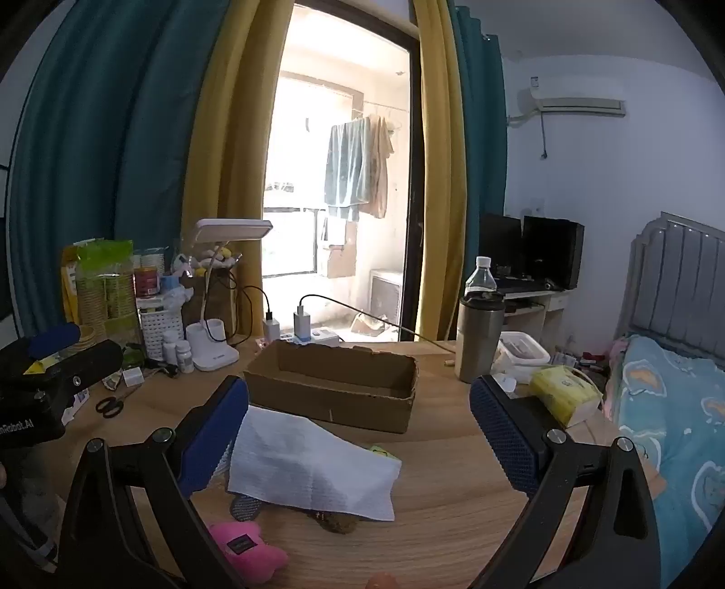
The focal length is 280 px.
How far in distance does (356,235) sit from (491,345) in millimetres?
1711

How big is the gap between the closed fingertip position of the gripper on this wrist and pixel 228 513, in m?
0.255

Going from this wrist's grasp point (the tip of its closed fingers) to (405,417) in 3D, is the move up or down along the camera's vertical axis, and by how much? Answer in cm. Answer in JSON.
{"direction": "down", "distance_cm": 12.9}

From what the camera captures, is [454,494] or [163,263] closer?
[454,494]

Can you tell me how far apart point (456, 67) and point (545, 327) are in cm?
178.1

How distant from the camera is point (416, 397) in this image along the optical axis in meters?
0.454

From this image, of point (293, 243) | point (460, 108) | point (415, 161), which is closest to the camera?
point (460, 108)

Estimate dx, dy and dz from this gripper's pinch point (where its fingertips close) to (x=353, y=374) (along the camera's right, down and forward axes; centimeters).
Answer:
(-0.9, 10.3, 36.0)

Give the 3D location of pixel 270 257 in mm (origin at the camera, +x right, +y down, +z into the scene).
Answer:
(-751, -336, 2296)

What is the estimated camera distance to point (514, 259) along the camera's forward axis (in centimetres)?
166.0

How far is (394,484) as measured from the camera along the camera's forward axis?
0.273 meters

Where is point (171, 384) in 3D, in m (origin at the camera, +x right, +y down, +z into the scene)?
(-0.352, 0.166, 0.422)

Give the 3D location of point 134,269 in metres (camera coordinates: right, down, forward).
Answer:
(-0.462, -0.056, 0.439)

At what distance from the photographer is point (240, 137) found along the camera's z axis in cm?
62.9

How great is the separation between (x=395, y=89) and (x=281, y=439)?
231.7 cm

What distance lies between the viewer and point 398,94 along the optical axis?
5.704 ft

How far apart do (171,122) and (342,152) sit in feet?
4.639

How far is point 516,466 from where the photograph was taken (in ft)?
0.212

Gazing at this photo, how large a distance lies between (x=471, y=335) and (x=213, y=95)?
85.9cm

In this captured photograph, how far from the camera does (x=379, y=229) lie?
191.2 centimetres

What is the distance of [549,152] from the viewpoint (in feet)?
5.193

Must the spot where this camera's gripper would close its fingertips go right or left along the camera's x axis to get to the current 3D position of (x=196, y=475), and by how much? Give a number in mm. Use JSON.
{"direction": "left", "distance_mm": 50}

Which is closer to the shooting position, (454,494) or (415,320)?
(454,494)

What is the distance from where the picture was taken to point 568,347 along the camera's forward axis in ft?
5.440

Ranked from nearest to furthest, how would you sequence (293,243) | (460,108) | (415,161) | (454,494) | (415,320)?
(454,494)
(460,108)
(415,161)
(415,320)
(293,243)

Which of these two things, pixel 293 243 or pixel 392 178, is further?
pixel 293 243

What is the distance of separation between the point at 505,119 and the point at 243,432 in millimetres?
2010
